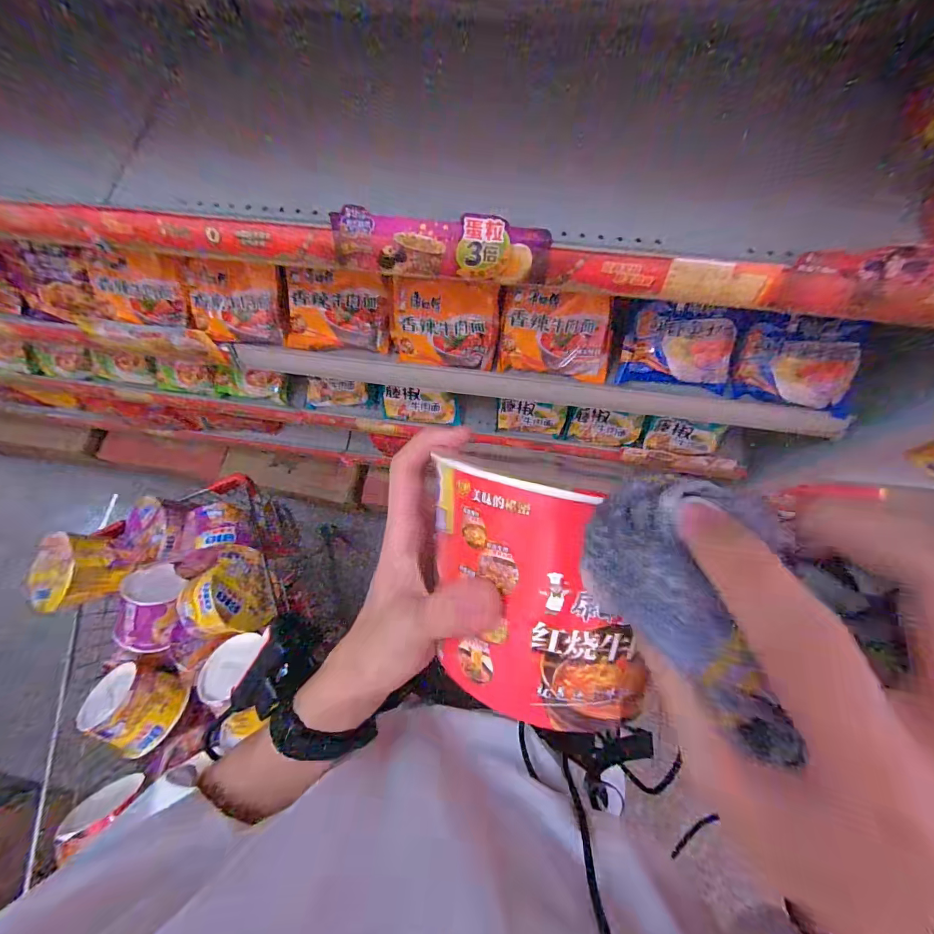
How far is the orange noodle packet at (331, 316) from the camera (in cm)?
59.4
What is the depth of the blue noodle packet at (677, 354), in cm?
56.7
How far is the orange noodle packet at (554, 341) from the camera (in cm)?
56.9
